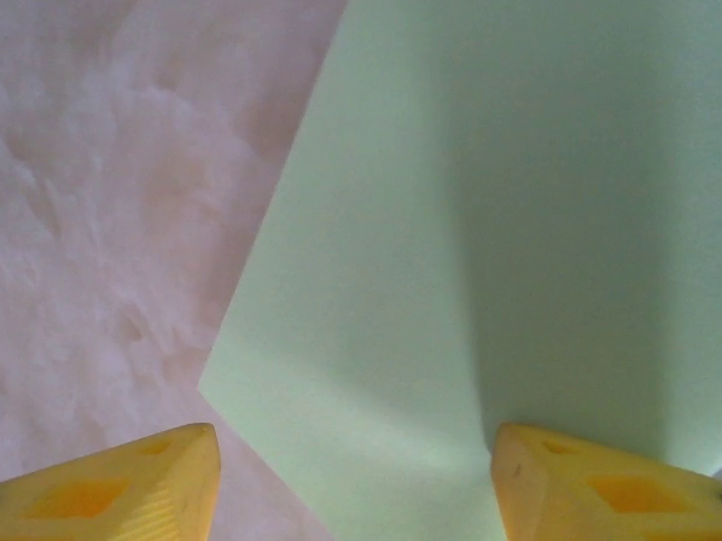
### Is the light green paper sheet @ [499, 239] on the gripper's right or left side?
Right.

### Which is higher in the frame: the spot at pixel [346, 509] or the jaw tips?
The jaw tips.

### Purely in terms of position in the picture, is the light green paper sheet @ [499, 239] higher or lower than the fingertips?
Higher.

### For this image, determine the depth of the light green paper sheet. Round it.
9 cm.

